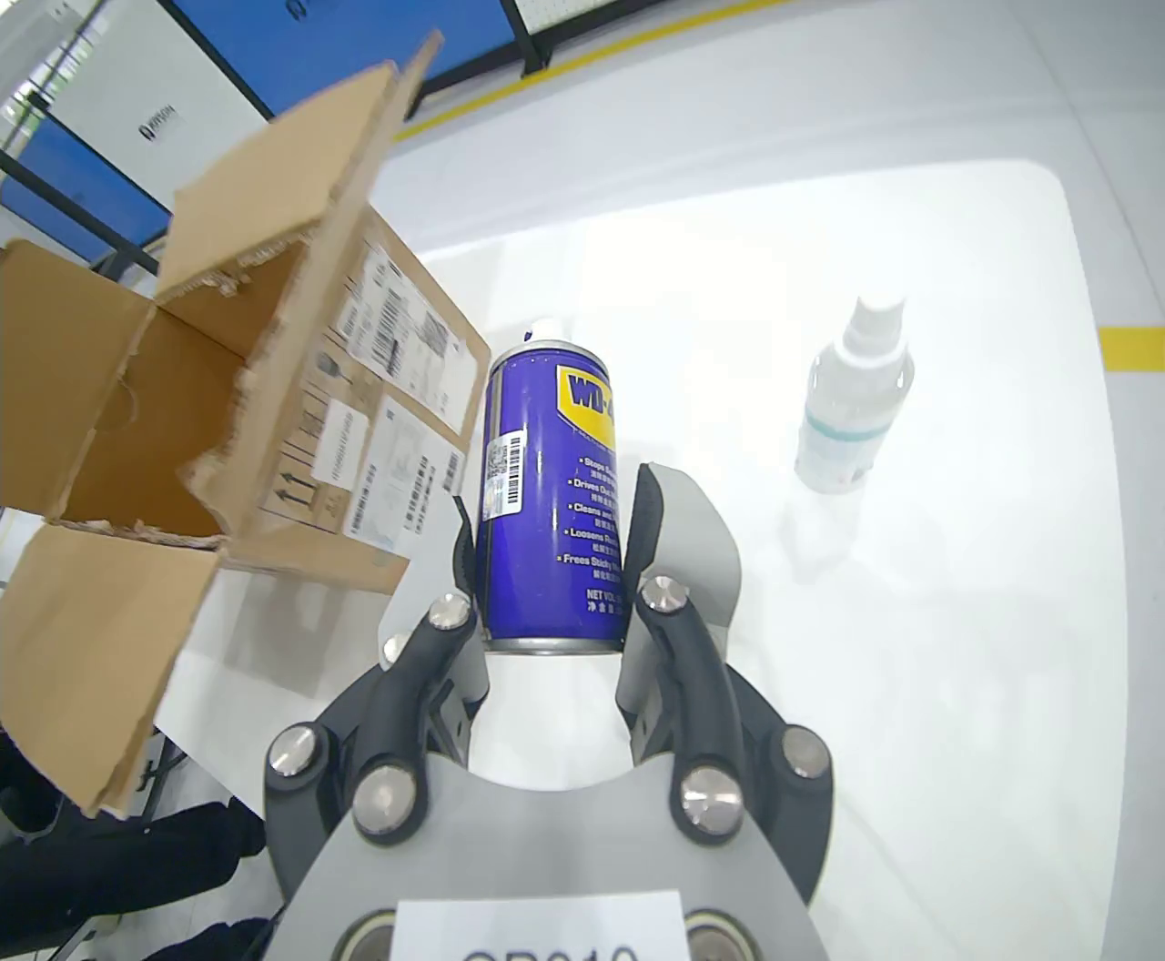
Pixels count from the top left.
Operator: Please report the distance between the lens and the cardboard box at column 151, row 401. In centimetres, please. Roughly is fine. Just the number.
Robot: 41
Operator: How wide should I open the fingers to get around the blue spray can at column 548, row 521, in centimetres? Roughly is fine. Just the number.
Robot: 4
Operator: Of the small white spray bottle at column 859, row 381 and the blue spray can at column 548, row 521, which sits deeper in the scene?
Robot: small white spray bottle
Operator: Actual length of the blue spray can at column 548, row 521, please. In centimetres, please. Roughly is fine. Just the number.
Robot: 8
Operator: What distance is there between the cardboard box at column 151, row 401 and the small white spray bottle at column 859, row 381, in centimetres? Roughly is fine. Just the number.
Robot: 58
